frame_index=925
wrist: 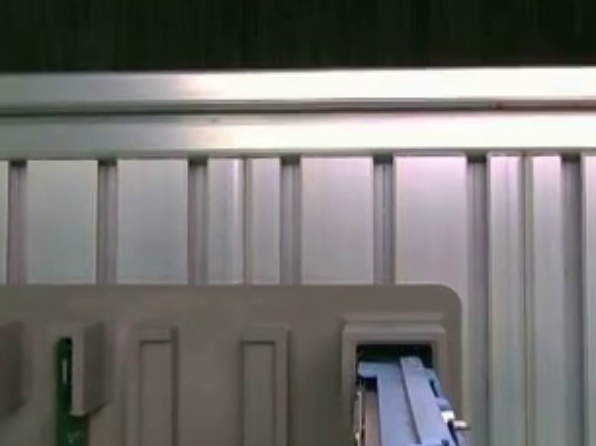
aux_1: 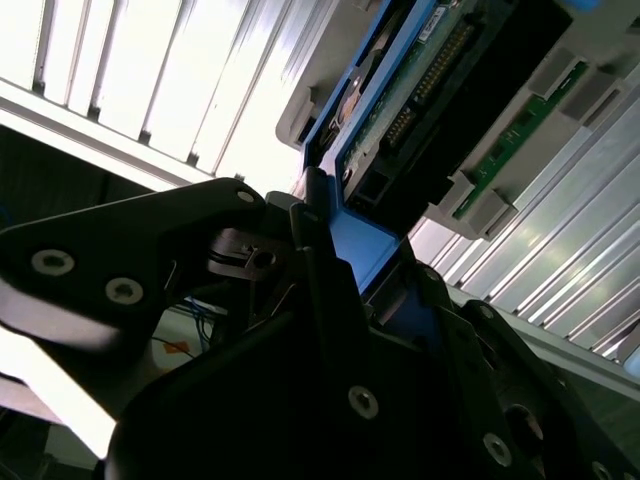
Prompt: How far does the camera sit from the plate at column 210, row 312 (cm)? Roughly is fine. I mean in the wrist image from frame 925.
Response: 32 cm

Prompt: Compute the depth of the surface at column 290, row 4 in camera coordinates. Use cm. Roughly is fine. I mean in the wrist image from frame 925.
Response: 115 cm

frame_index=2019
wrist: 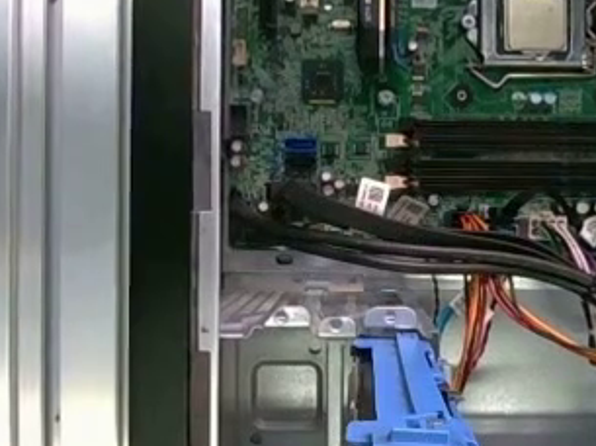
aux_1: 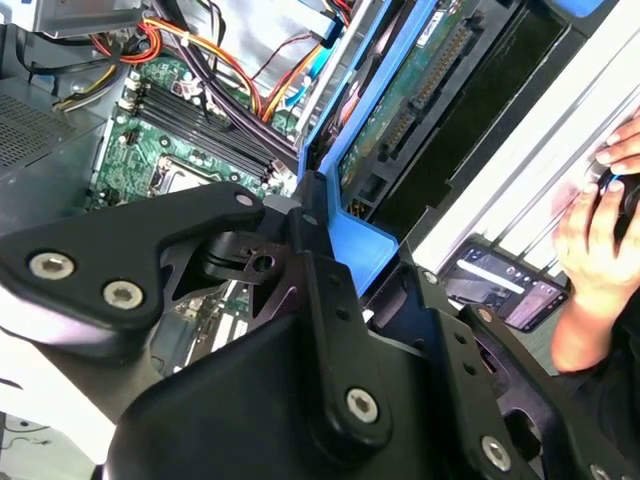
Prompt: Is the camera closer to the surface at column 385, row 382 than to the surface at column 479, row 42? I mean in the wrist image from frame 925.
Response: Yes

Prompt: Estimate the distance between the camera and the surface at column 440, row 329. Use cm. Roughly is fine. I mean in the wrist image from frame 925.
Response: 30 cm

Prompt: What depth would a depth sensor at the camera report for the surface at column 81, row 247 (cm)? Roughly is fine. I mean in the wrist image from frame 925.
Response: 34 cm

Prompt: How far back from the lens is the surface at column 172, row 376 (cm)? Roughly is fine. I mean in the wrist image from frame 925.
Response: 32 cm

